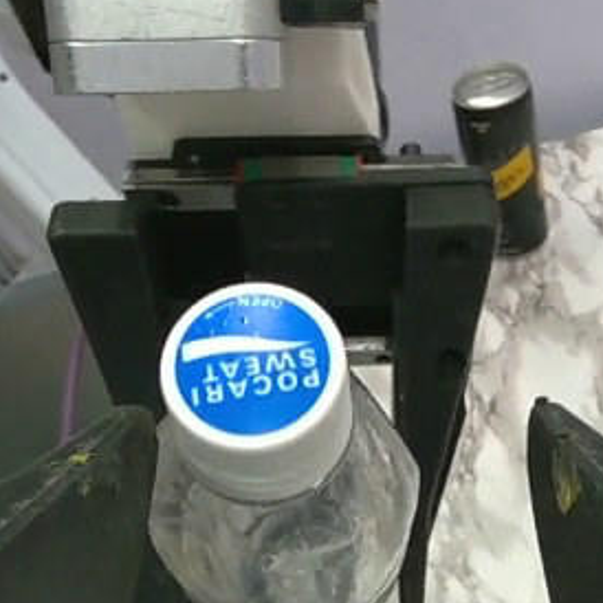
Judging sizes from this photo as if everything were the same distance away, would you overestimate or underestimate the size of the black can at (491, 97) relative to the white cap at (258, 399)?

Underestimate.

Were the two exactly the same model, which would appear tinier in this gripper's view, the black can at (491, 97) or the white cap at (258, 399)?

The black can.

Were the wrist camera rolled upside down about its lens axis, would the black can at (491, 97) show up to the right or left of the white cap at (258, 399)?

Left.

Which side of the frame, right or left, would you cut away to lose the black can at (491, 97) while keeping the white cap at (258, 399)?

Right.

